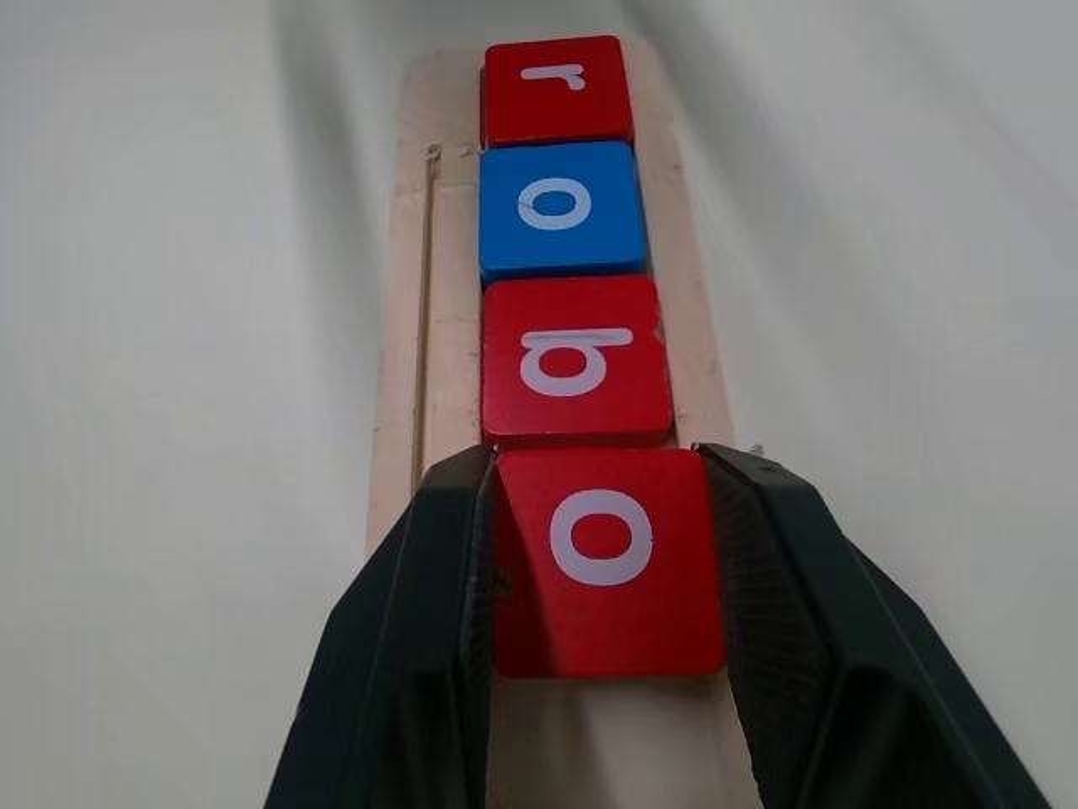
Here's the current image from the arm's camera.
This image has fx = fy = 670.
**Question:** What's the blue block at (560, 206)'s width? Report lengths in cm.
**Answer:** The blue block at (560, 206): about 3.1 cm.

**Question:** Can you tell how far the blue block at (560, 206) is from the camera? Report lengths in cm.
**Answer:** Around 12.7 cm.

